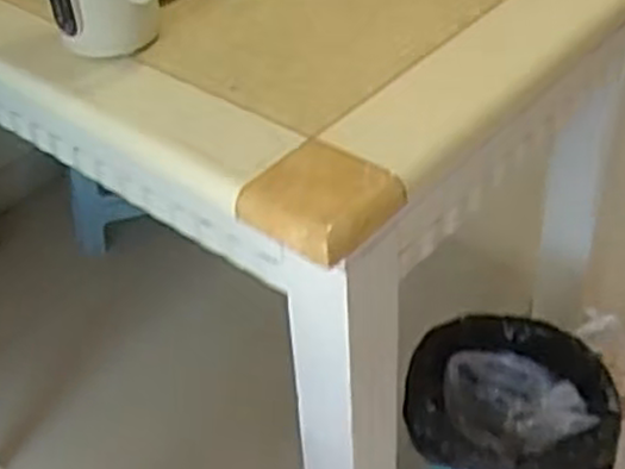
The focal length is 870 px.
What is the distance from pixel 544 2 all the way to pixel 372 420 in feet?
1.826

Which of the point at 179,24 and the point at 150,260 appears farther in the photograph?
the point at 150,260

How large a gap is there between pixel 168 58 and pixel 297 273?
1.142ft

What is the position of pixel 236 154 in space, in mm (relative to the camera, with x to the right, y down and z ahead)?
(-92, -96, 1027)

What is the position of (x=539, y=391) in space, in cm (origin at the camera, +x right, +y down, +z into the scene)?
(32.5, 22.5, 132.9)

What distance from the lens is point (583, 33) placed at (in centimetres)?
110.0

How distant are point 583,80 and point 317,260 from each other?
522 mm

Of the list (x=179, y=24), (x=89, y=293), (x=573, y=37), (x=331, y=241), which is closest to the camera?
(x=331, y=241)

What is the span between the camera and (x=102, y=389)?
1862mm

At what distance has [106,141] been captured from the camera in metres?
1.133

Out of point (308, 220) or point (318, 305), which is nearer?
point (308, 220)

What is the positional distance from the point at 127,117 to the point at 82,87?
82mm

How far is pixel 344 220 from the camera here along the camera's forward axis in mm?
903

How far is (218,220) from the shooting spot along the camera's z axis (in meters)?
1.042

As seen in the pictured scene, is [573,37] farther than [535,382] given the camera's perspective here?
No

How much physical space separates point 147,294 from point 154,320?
2.36 inches

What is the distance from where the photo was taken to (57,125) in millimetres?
1194

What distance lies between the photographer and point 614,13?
1.141 metres

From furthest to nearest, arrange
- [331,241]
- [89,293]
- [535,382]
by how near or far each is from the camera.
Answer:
[89,293] > [535,382] > [331,241]

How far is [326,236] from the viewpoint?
889 mm

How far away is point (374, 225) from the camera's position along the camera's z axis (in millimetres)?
914

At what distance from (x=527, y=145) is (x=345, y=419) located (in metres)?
0.421

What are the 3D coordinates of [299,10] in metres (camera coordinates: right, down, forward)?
(-0.019, -0.316, 1.205)
